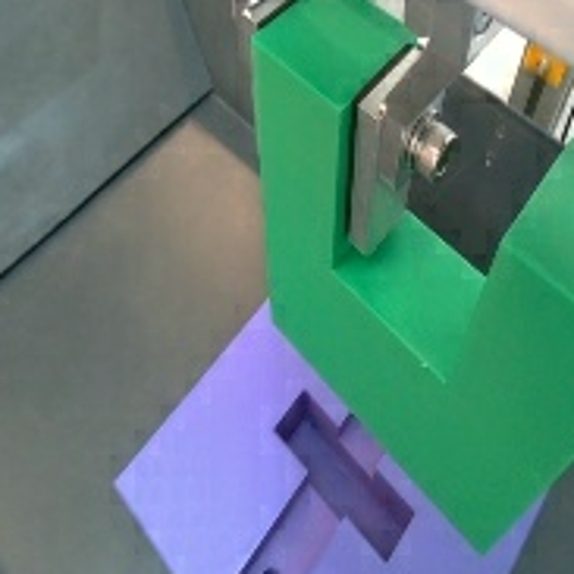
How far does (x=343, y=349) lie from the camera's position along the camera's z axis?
16.6cm

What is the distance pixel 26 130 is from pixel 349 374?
1.496 ft

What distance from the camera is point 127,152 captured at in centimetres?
54.7

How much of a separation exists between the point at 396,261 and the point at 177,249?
0.380 metres

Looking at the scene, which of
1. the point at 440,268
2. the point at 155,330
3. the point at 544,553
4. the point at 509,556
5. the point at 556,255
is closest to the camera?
the point at 556,255

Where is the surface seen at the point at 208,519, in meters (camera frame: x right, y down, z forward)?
(-0.054, 0.119, 0.338)

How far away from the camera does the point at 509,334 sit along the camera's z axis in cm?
10.4

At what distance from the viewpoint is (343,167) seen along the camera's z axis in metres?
0.124

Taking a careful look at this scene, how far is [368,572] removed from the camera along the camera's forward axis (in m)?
0.321

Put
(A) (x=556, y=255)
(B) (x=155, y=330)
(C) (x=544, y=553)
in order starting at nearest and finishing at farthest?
(A) (x=556, y=255), (C) (x=544, y=553), (B) (x=155, y=330)

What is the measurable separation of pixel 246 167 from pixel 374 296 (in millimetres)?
419

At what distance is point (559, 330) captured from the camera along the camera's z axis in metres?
0.092

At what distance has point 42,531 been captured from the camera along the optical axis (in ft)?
1.279

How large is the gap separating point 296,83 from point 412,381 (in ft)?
0.234

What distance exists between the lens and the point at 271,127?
0.134 meters

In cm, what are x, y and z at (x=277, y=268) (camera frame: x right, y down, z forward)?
(-0.3, -0.5, 17.3)

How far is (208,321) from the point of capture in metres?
0.464

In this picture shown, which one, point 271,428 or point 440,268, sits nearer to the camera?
point 440,268

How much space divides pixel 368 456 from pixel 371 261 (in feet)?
0.822

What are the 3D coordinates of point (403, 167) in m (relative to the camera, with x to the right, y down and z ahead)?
(0.028, -0.022, 0.117)

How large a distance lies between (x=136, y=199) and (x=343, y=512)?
325mm

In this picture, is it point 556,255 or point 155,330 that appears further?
point 155,330

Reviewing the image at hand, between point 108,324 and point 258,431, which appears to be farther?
point 108,324
